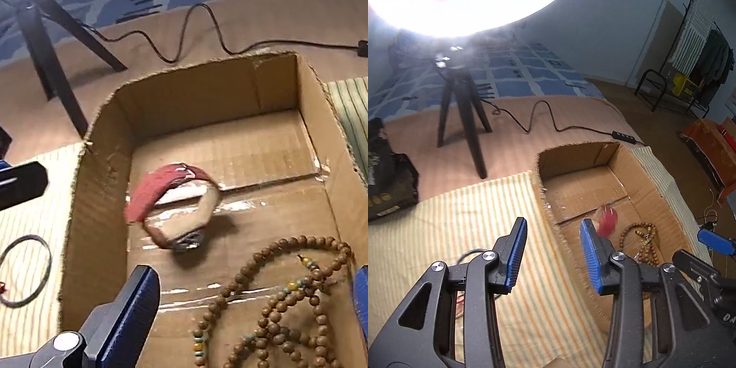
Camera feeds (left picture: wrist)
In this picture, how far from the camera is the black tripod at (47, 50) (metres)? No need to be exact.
0.33 m
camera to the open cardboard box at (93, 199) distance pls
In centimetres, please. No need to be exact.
24 cm
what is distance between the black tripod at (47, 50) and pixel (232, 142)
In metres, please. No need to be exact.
0.21 m
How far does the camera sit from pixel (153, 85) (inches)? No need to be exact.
11 in
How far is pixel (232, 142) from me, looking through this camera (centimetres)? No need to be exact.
29 cm
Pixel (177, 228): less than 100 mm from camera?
no
